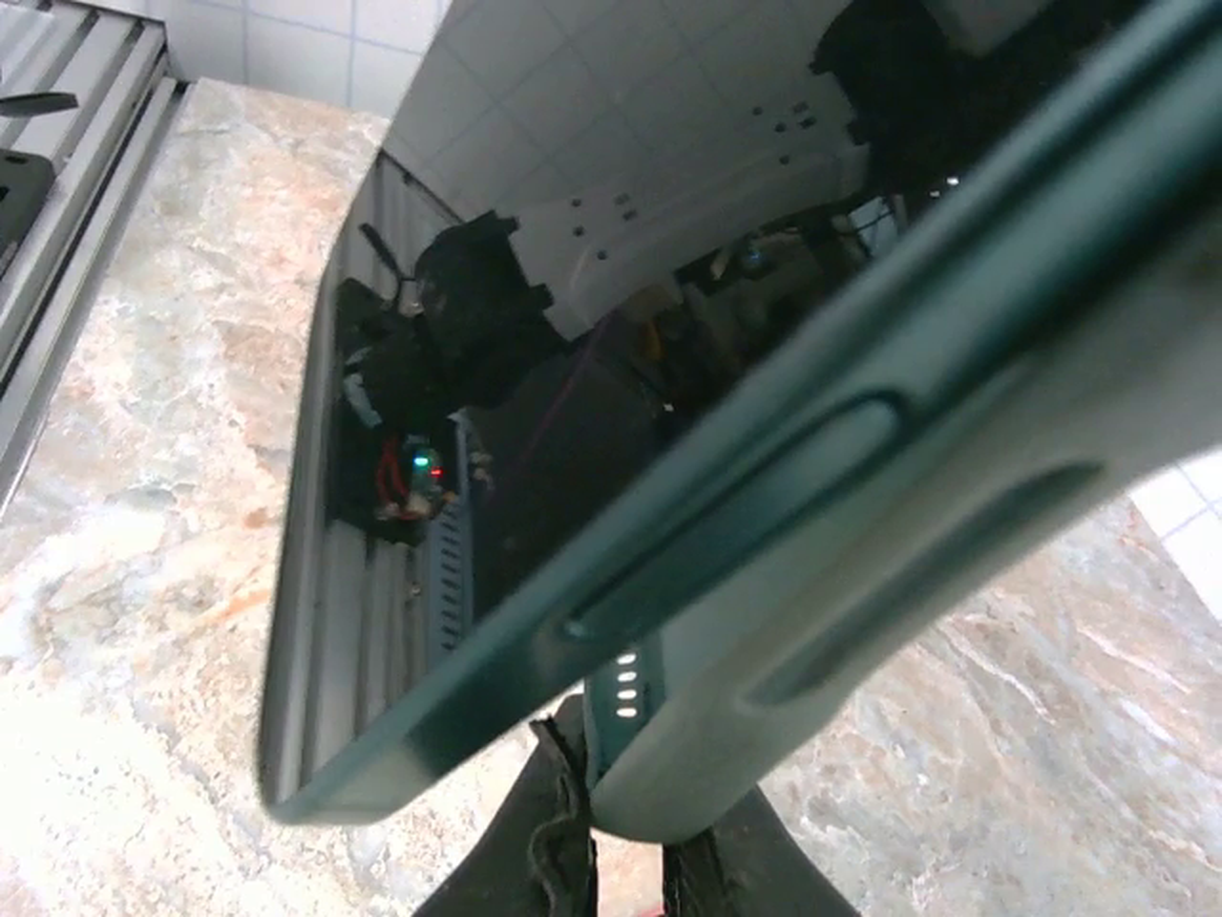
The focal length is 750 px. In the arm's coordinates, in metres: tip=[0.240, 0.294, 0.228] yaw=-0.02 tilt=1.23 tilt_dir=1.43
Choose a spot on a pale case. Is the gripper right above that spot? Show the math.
Pale case: pixel (917, 574)
Spot straight below the gripper: below the picture
Offset right in the picture ≈ 0.004 m
Offset up in the picture ≈ -0.008 m, ignoring height (the point only appears above the landing spot because of the viewpoint)
Picture right, in the arm's axes = (cos(yaw), sin(yaw)) = (cos(-0.02), sin(-0.02)) = (1.000, -0.020)
Picture up, in the arm's axes = (-sin(yaw), cos(yaw)) = (0.020, 1.000)
Move = offset right × picture right + offset up × picture up = 0.004 × (1.000, -0.020) + (-0.008) × (0.020, 1.000) = (0.004, -0.008) m
New position = tip + move = (0.240, 0.294) + (0.004, -0.008) = (0.244, 0.286) m
Distance to move = √(0.004² + (-0.008)²) = 0.009 m
Lined up (within 0.02 m)? 0.009 < 0.02, so yes
